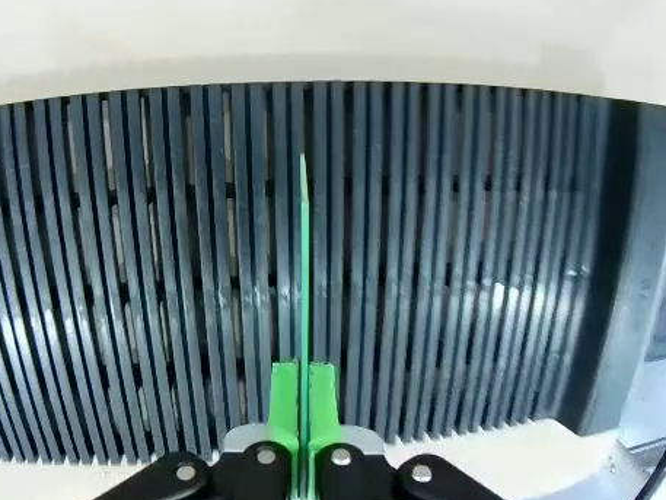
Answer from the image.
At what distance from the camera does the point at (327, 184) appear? Around 0.212 metres.
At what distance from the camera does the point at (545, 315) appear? Around 0.250 metres.
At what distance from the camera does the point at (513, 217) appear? Around 0.232 metres.
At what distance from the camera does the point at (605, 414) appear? Around 0.253 metres.
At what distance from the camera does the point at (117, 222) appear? Around 0.201 metres.
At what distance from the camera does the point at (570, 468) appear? Around 0.330 metres.
